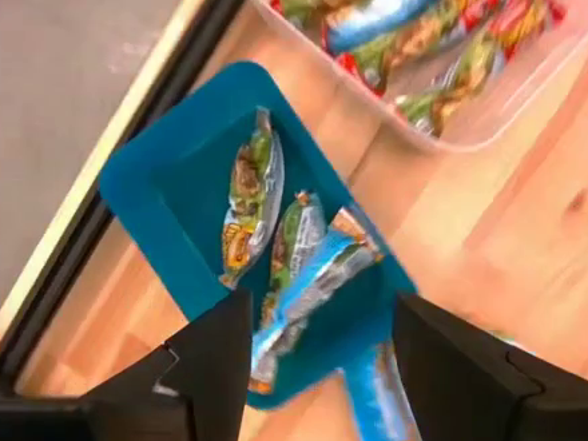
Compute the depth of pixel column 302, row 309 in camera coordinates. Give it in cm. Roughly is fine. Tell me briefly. The distance between the lens and pixel column 302, row 309 is 25 centimeters.
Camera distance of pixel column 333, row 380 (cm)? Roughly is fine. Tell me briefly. Pixel column 333, row 380 lies at roughly 31 centimeters from the camera.
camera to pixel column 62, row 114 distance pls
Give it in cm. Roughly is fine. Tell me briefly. From the viewpoint of this photo, pixel column 62, row 114 is 117 centimeters away.
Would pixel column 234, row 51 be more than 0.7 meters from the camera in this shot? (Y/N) N
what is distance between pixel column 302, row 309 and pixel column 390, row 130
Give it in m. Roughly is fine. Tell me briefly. distance from pixel column 302, row 309 to pixel column 390, row 130 is roughly 0.15 meters
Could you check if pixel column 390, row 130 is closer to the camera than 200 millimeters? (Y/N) N
